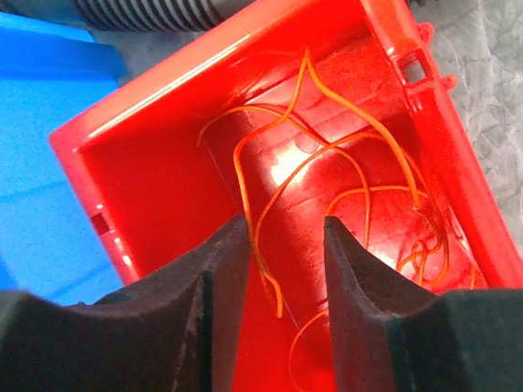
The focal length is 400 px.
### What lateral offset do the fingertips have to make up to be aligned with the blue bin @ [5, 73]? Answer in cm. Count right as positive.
-10.4

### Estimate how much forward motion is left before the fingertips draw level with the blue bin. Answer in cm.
4.1

